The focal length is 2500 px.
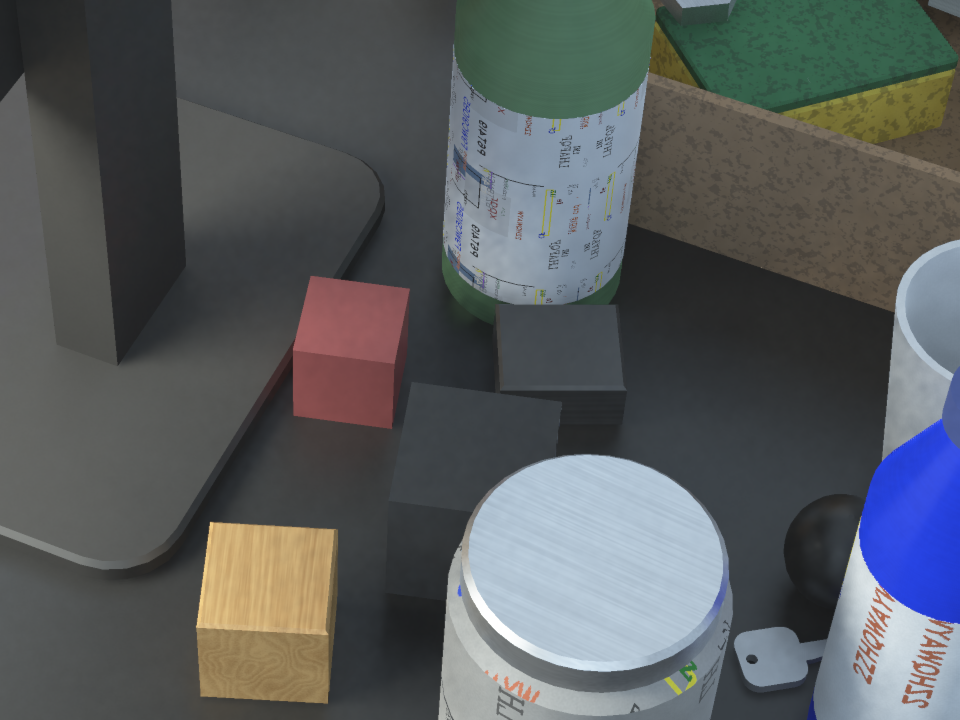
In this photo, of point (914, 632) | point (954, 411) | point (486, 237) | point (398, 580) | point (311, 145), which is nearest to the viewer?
point (954, 411)

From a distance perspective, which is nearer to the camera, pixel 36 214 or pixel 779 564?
pixel 779 564

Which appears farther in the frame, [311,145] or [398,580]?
[311,145]

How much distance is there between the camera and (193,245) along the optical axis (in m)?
0.949

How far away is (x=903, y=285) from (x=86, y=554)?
291 millimetres

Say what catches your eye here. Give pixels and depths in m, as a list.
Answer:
- block (562, 358): 0.905 m
- jar (586, 598): 0.729 m

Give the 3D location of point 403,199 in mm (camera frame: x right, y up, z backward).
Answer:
(-30, 63, -984)

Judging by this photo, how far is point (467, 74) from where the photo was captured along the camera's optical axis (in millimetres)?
866

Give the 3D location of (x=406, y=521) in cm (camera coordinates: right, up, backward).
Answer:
(-2.4, -5.3, -82.9)

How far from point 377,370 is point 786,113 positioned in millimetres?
207

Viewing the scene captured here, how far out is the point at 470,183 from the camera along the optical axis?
89.9 centimetres

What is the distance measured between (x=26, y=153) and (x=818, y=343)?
0.315 m

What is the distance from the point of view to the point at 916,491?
2.368 ft

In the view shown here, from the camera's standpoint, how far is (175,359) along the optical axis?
2.990 ft

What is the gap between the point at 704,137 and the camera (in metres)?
0.933

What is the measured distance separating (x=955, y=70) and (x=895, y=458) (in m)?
0.349

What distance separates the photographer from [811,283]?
96.5 centimetres

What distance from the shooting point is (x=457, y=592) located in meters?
0.750
